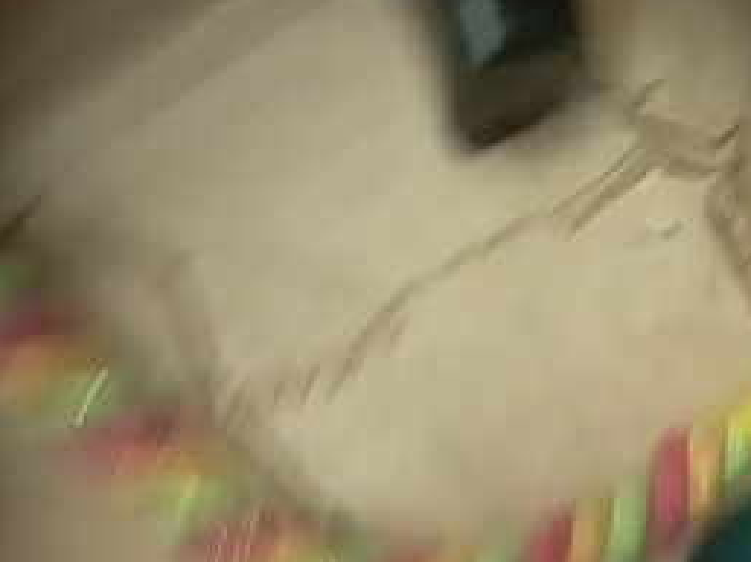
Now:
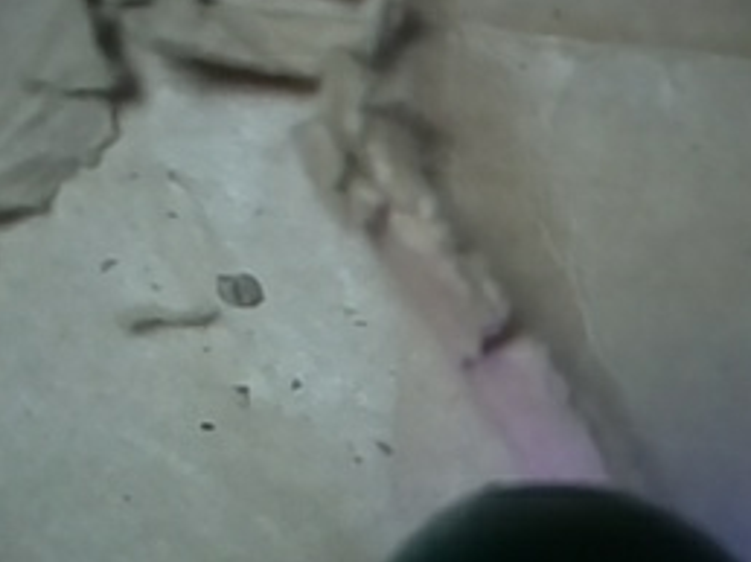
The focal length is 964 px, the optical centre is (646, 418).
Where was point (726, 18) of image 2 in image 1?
out of view
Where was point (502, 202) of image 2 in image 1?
out of view
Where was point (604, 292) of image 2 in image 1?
out of view
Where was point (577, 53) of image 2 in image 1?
out of view
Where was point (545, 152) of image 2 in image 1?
out of view
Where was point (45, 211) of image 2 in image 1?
[619, 197]
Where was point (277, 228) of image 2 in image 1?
[686, 213]
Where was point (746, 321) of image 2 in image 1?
out of view
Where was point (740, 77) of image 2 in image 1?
out of view
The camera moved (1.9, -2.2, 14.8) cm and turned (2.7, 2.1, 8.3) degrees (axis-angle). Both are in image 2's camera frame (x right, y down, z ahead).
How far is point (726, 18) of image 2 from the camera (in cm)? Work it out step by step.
In image 1: out of view, so can't triangulate
Estimated depth ~ 6.4 cm
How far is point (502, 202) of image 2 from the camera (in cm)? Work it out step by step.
In image 1: out of view, so can't triangulate
Estimated depth ~ 6.2 cm
